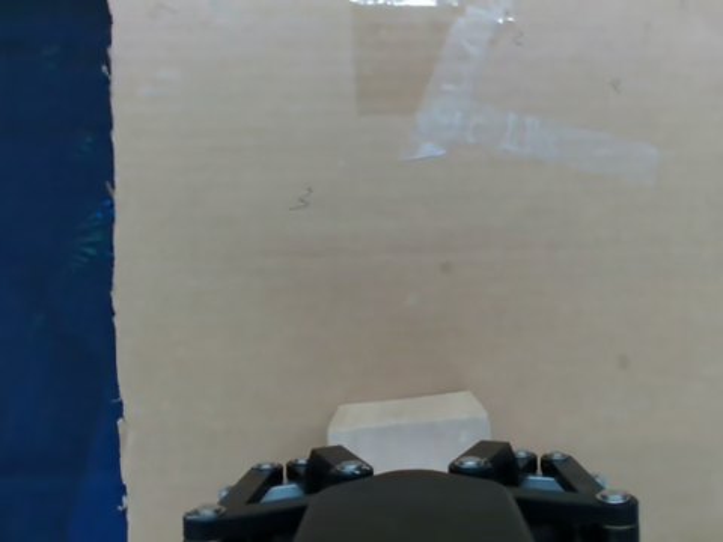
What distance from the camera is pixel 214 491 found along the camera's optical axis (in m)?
0.30

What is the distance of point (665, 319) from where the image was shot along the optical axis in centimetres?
31.1

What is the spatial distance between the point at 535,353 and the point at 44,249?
22.4 cm

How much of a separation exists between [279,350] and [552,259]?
0.13m

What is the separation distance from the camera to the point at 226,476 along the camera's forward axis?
305 mm

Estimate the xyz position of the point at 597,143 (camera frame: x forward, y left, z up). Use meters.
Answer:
(0.314, -0.111, 0.060)

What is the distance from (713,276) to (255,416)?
223mm

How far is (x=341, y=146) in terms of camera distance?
0.31m

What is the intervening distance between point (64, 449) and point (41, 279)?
75mm

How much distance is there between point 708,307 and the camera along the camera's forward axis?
312 mm

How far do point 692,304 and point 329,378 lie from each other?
0.571 feet

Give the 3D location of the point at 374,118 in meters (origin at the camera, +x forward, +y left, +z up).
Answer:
(0.312, -0.006, 0.070)

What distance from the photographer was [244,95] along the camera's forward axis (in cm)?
31.2

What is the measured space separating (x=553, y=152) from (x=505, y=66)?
46 millimetres

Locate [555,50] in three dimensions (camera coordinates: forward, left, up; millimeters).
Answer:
(315, -91, 103)

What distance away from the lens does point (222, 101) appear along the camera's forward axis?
312 millimetres

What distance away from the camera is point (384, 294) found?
12.16 inches

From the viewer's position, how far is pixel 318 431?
0.31 metres
